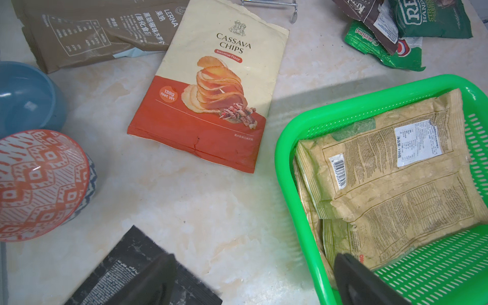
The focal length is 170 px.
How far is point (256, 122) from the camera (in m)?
0.288
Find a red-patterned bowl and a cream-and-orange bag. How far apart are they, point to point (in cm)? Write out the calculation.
Red-patterned bowl: pixel (51, 184), depth ≈ 18.9 cm
Cream-and-orange bag: pixel (202, 111), depth ≈ 27.2 cm
Offset in the image plane ≈ 17.5 cm
Depth offset = 27.2 - 18.9 = 8.3 cm
Straight-line distance = √(offset in the image plane² + depth offset²) = √(17.5² + 8.3²) = 19.4 cm
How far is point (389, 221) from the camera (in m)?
0.250
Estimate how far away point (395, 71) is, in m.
0.382
